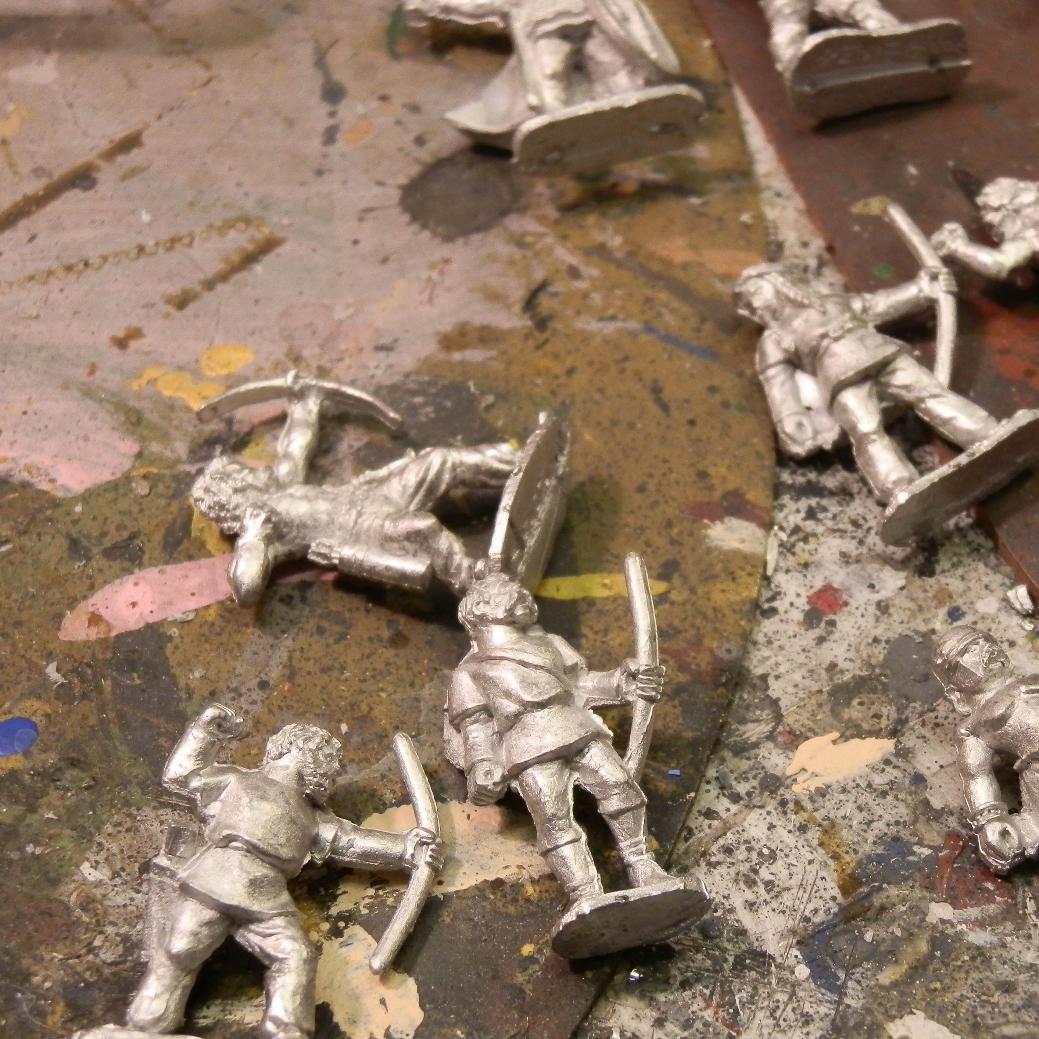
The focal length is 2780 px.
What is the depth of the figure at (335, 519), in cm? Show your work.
Edge pixels: (192, 486), (504, 484)
Physical span ≈ 2.4 cm
Span in the image = √((504 - 192)² + (486 - 484)²) = 312 px
Depth = focal length × physical span / span in the image = 2780 × 2.4 / 312 = 21.4 cm
